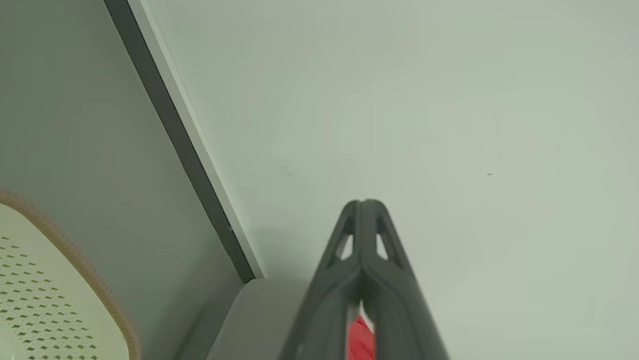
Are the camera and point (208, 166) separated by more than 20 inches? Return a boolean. true
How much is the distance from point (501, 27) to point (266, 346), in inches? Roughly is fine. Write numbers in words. twenty-four inches
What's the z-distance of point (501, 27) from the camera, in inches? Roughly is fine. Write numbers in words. eighteen inches
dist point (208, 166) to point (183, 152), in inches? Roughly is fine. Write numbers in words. two inches
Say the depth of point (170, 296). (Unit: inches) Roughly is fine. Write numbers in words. twenty-seven inches
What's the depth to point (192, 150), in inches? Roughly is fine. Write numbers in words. twenty-eight inches
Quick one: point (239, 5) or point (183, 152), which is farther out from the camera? point (183, 152)
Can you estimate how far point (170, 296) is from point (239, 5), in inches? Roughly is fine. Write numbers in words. twenty inches
